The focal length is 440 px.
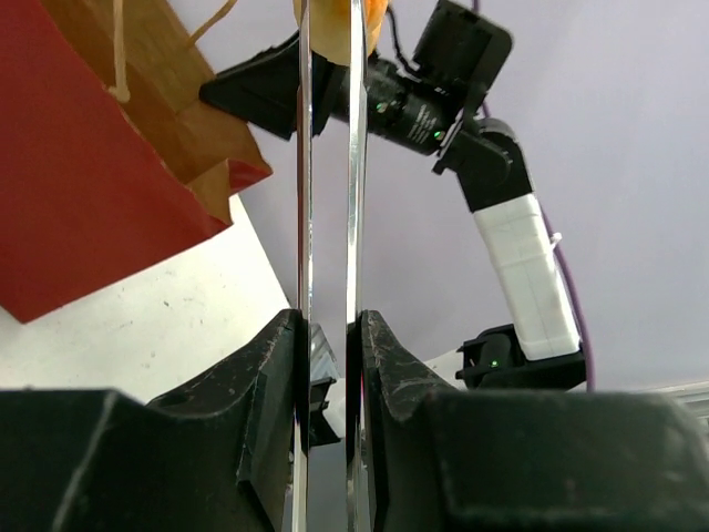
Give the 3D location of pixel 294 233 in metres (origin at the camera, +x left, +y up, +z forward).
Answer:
(0.101, 0.071, 0.842)

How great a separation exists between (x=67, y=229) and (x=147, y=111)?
0.394ft

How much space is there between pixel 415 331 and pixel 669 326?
1.452 ft

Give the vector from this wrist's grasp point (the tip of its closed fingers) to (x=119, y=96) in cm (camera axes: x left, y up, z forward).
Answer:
(13.3, 12.2, 11.2)

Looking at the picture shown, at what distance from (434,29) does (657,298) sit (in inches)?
25.70

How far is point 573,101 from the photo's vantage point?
652 millimetres

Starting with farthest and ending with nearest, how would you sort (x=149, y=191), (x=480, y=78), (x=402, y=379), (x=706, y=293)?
(x=706, y=293)
(x=480, y=78)
(x=149, y=191)
(x=402, y=379)

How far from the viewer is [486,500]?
0.03 metres

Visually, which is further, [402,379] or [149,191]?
[149,191]

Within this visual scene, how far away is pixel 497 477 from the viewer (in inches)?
1.19

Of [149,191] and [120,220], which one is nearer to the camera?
[149,191]

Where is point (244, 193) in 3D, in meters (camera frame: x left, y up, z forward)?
(0.195, 0.147, 0.834)

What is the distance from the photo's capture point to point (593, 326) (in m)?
0.78

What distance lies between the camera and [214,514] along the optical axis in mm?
66

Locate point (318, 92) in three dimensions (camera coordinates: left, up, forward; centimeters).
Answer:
(2.2, 13.9, 33.9)

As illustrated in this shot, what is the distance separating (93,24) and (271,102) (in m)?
0.15

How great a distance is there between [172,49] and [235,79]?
0.193ft

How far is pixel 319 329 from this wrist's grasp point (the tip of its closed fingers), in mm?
778

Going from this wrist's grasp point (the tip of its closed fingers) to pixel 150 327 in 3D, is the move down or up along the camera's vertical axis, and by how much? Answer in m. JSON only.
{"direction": "down", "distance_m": 0.056}

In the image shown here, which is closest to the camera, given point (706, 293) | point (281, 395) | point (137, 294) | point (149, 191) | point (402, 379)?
point (402, 379)

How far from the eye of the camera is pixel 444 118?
37.7cm

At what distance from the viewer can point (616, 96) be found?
635 mm

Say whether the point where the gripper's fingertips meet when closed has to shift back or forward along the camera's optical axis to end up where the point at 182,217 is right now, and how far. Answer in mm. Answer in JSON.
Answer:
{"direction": "forward", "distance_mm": 159}

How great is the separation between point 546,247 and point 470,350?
172 millimetres

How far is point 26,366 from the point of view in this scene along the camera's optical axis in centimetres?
40.9

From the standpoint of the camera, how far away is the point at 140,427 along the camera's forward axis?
4.3 centimetres
